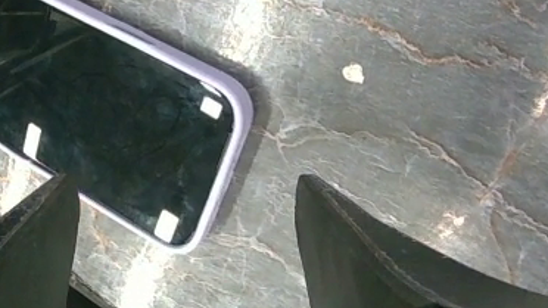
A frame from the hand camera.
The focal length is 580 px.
Which side should I shove the phone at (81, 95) from, left or right, so it slides out of the frame across the more distant side edge? Answer: left
The phone sits toward which compass direction, east or west, if this photo was taken with the camera level and looking south? Answer: east
